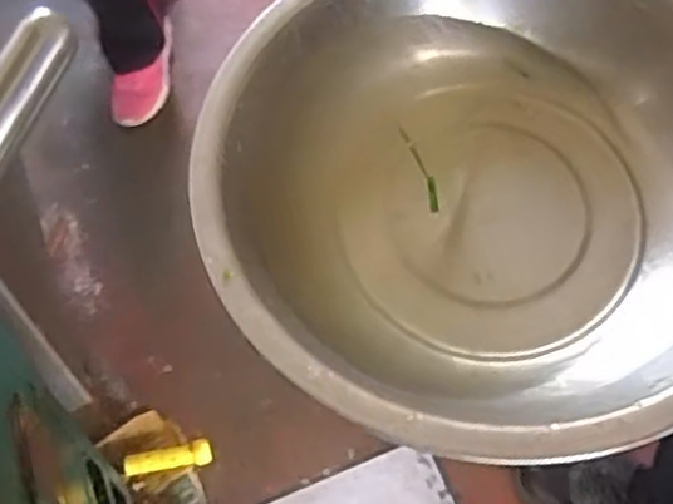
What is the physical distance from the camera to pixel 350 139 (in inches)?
21.35

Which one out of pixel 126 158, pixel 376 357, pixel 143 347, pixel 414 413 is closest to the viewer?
pixel 414 413

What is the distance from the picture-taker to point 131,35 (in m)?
1.66

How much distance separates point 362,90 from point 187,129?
3.742 feet

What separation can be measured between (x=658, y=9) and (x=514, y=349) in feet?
0.76

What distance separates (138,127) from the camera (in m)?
1.60

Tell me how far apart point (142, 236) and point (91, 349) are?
25.9cm

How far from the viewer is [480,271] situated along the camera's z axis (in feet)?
1.69

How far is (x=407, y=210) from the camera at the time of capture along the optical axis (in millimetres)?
528

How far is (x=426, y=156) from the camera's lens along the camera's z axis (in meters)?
0.54

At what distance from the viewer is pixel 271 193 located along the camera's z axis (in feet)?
1.67

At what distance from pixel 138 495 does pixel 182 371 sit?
10.48 inches

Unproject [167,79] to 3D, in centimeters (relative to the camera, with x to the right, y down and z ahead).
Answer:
(-34.1, -34.9, 162.8)

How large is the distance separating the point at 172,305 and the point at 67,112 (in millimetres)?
440

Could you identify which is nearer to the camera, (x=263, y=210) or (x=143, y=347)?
(x=263, y=210)

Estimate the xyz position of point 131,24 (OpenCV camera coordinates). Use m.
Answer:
(-0.427, -0.473, 1.665)

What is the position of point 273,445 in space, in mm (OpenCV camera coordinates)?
(-100, 301, 1314)

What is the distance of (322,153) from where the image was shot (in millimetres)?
532

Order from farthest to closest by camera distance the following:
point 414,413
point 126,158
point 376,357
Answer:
point 126,158 > point 376,357 > point 414,413

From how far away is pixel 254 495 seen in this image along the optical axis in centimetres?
127.2

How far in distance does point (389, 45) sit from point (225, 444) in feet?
2.91

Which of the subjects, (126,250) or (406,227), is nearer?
(406,227)

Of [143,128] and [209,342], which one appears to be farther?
[143,128]
